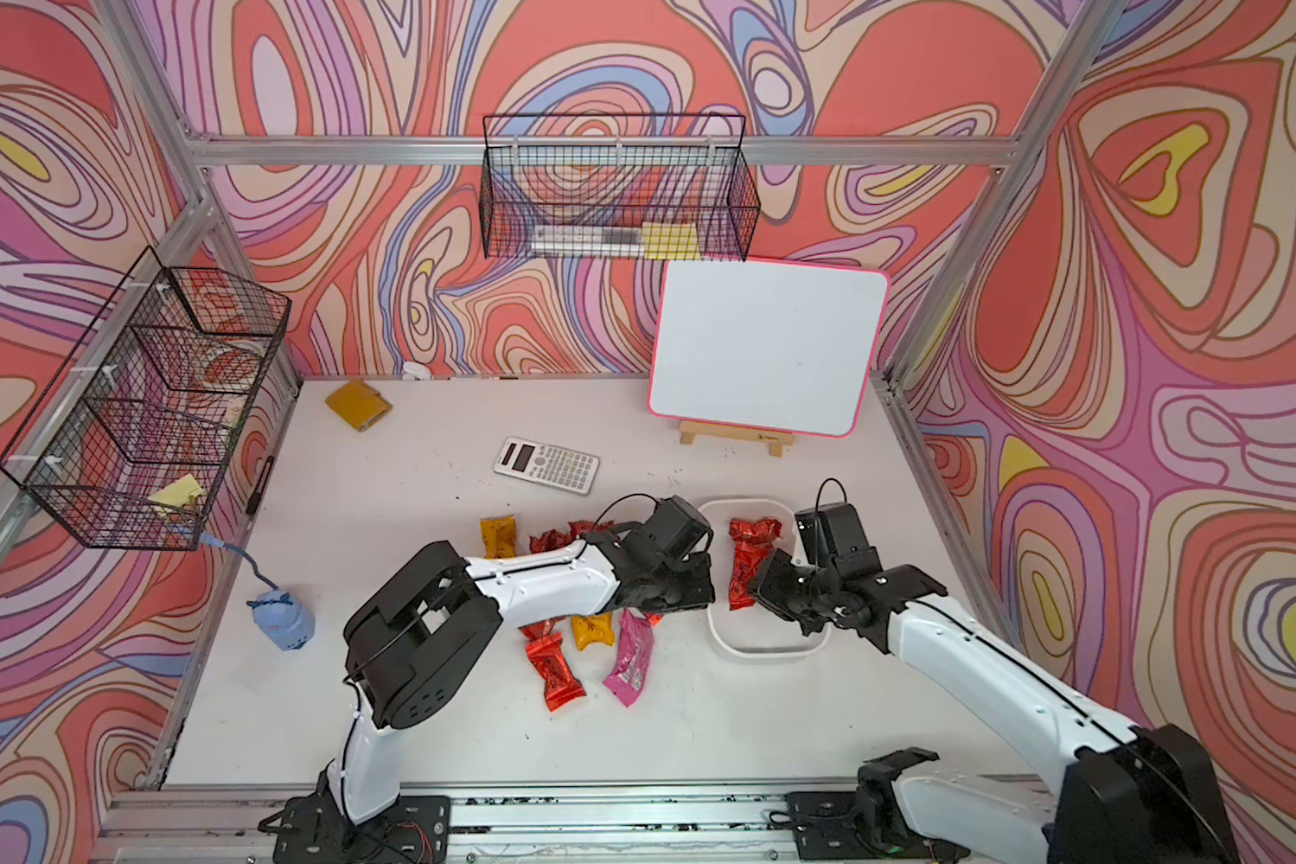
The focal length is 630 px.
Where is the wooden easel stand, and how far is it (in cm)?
(778, 443), 107.6 cm
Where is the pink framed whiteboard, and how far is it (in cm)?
(775, 345), 104.2 cm
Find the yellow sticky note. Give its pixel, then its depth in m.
(186, 489), 0.727 m
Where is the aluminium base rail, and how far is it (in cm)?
(658, 857), 74.1 cm
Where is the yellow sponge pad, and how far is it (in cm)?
(356, 402), 118.1 cm
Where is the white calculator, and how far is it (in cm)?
(536, 464), 108.2 cm
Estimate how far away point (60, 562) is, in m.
0.71
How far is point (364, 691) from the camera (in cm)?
53.3
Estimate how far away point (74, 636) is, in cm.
72.5
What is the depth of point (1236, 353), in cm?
63.1
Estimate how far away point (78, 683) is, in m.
0.73
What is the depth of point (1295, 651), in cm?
58.2
